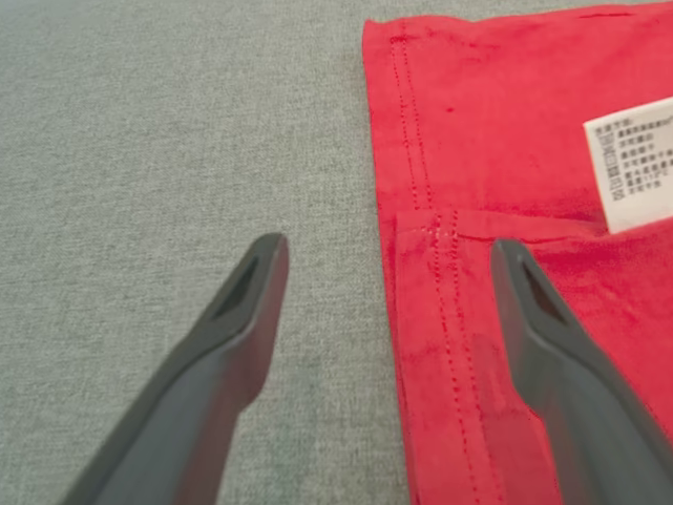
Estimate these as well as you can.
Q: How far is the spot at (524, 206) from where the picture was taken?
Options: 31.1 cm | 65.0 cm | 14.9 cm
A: 14.9 cm
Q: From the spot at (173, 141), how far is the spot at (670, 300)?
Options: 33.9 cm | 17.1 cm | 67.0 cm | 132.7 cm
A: 17.1 cm
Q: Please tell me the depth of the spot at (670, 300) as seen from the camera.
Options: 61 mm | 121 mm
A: 121 mm
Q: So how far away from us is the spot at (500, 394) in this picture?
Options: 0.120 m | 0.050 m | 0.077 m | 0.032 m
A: 0.120 m
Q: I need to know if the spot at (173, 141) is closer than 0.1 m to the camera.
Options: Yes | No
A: No
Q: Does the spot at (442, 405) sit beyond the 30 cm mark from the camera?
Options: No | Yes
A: No
